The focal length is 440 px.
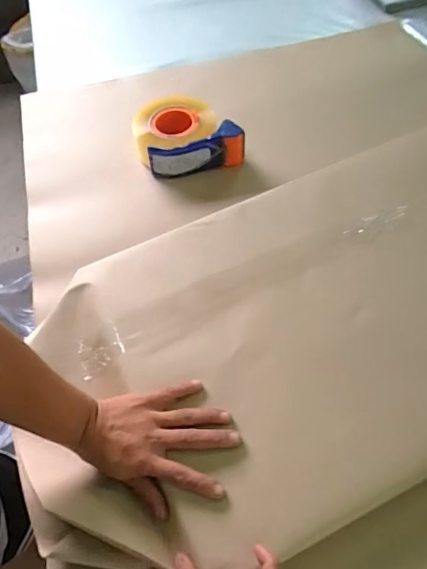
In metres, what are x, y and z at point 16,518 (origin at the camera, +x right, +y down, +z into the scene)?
(-0.261, 0.310, 0.586)

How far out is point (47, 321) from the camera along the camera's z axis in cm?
53.6

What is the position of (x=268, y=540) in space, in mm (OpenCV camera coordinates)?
(49, 228, 403)

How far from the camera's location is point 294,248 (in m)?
0.564

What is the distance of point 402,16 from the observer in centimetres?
92.4

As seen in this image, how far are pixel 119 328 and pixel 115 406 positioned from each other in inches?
3.82

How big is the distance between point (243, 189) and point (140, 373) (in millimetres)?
350

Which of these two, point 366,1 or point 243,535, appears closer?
point 243,535

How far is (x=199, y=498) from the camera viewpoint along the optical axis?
0.417 meters

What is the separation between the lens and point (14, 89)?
2162 millimetres

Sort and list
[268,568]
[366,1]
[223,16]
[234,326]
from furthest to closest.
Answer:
[223,16], [366,1], [234,326], [268,568]

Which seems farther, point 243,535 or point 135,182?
point 135,182

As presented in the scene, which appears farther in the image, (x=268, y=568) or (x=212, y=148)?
(x=212, y=148)

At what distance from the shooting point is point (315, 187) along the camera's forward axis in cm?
61.9

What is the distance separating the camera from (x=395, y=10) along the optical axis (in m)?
0.947

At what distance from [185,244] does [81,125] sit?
382 mm

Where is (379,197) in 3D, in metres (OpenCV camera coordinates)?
(0.220, -0.116, 0.598)

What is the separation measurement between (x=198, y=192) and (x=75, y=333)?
0.972ft

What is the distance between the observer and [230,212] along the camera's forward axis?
60.9cm

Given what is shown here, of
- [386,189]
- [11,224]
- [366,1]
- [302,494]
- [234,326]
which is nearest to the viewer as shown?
[302,494]

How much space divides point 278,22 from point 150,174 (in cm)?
61.6

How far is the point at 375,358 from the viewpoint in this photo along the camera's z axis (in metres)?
0.487

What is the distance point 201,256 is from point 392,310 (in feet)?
0.758
